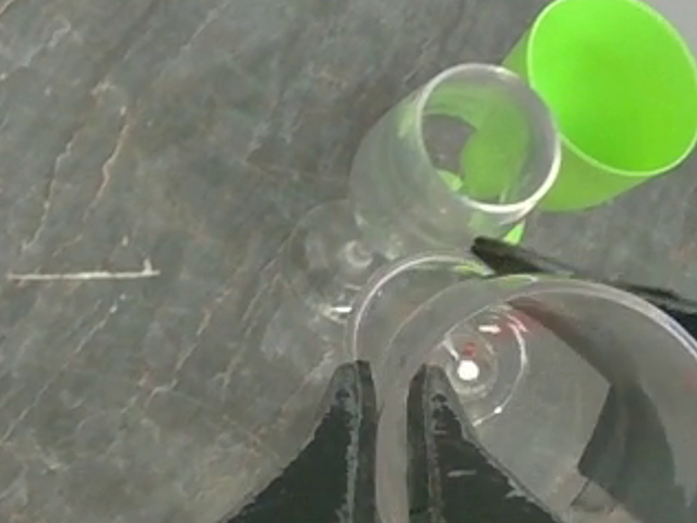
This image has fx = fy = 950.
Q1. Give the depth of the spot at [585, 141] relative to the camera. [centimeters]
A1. roughly 44.7 cm

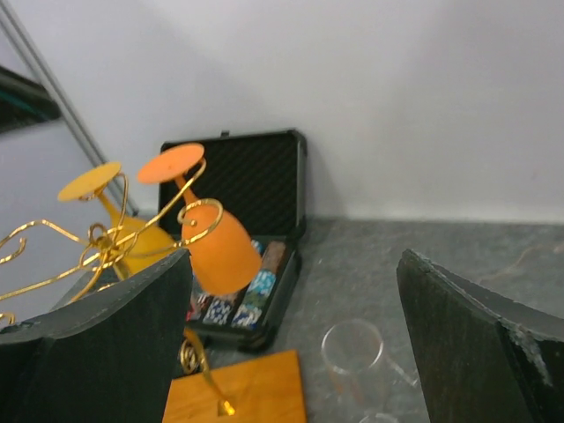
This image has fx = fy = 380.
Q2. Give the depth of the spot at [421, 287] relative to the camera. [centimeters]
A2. roughly 11.7 cm

